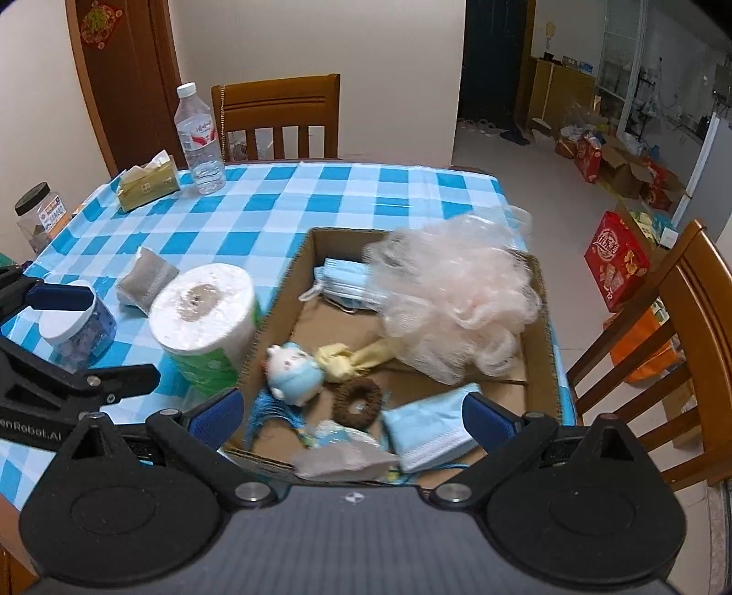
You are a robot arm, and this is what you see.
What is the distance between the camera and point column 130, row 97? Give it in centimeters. 155.6 cm
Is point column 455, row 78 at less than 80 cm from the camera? no
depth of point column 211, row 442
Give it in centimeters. 9.9 cm
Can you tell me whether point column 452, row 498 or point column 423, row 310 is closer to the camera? point column 452, row 498
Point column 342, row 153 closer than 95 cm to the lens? no
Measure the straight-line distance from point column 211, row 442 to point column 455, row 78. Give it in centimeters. 215.8 cm
